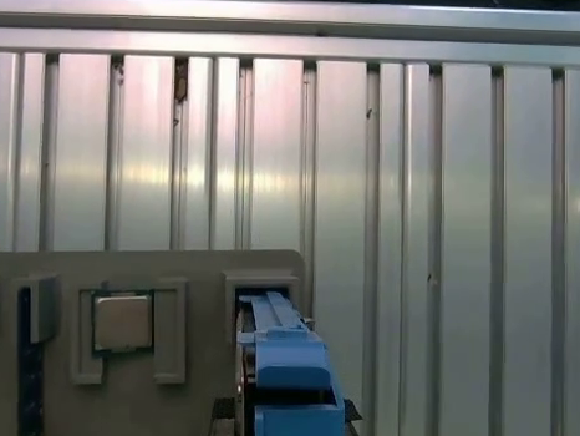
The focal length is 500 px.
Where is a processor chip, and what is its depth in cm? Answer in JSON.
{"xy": [122, 323], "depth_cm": 28.2}
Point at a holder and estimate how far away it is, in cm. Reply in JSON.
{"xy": [3, 424], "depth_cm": 28.7}
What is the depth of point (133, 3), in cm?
30.5
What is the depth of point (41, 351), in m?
0.288
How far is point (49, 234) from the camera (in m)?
0.302
